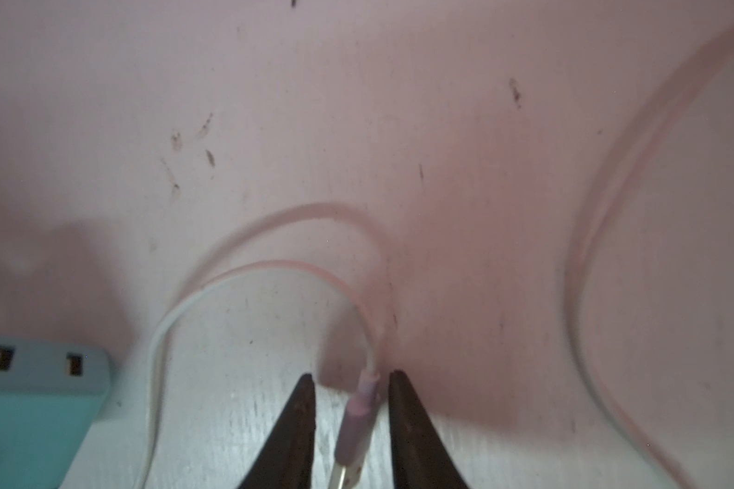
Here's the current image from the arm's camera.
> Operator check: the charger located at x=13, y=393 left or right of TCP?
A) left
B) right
A
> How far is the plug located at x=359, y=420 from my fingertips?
0.8 centimetres
